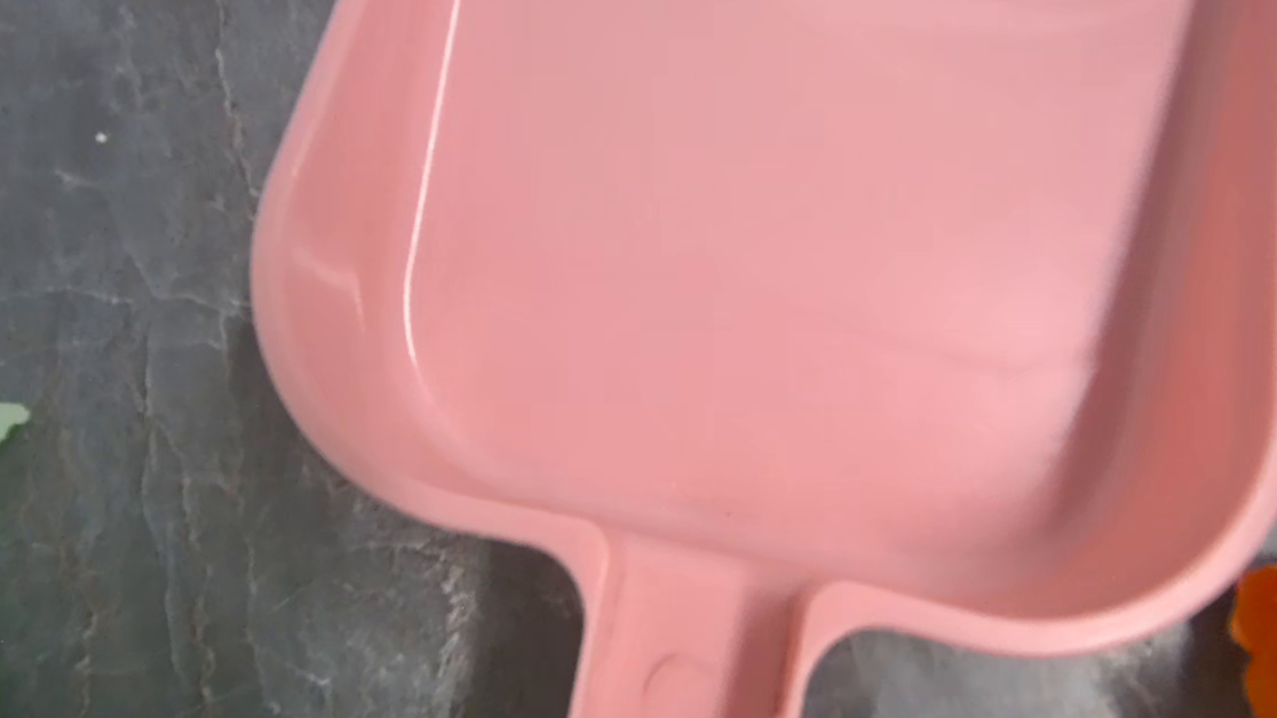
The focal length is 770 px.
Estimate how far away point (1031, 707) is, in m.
0.121
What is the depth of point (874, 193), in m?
0.130
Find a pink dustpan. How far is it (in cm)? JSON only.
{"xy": [786, 220], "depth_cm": 13.0}
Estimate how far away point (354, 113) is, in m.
0.114
